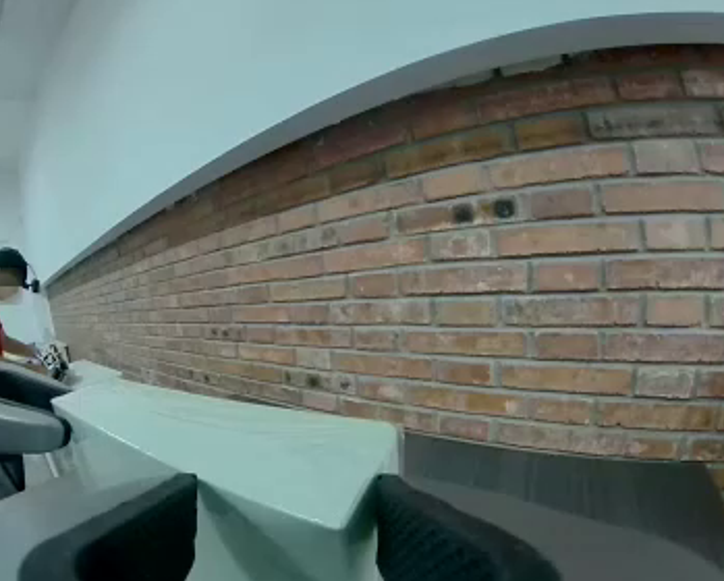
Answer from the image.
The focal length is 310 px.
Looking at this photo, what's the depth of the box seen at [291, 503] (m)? I'd say 0.077 meters.
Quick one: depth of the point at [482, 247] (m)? It's 0.573 meters away.
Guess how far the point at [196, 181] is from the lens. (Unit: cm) 77.7 centimeters.
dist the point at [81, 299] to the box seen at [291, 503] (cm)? About 266.5 centimeters.
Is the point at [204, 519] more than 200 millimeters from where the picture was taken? No
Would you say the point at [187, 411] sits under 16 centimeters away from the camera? Yes
